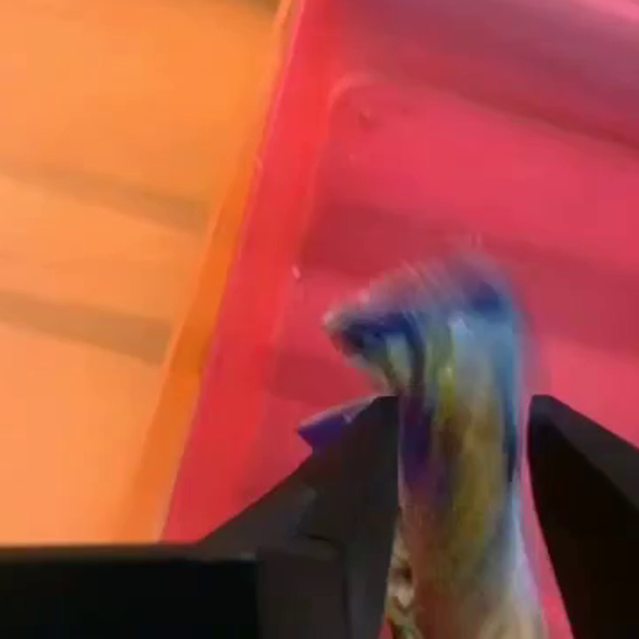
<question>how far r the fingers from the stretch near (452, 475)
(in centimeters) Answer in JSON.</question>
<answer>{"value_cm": 1.1}</answer>
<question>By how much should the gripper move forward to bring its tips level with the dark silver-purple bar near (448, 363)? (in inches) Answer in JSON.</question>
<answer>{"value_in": 0.3}</answer>
